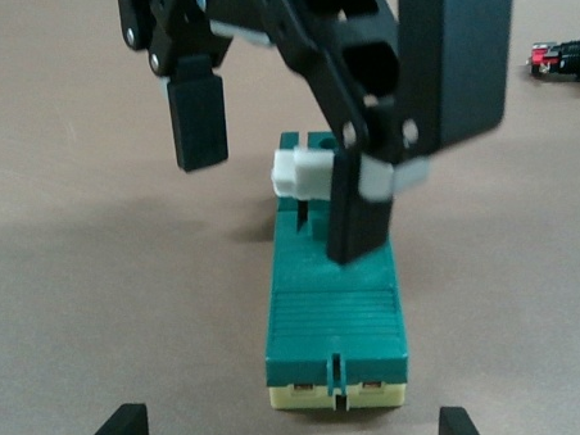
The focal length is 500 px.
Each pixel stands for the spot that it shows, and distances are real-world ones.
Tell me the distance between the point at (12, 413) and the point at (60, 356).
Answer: 2.4 cm
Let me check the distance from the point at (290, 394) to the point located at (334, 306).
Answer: 3.1 cm
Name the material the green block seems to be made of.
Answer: Plastic
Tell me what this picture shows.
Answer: Black gripper fingers hover over a two-tone block with a white piece near its far end, lying on a plain surface, with another small object at the upper right.
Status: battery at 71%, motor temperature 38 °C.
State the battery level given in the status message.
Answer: 71%
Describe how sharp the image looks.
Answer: Slightly soft and grainy
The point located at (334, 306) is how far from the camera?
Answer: 15.6 cm
